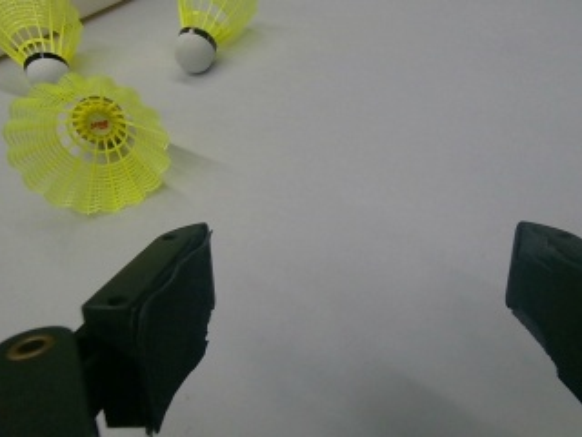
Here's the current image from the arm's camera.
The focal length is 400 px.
Input: From this vantage point, how far off is the surface at <455, 95>? Measure in inches.
Output: 9
Input: please estimate depth for the surface at <533, 217>
Measure in inches.
Output: 6
Input: In terms of depth, which comes first from the camera: the surface at <306, 315> or the surface at <62, 301>?
Output: surface at <306, 315>
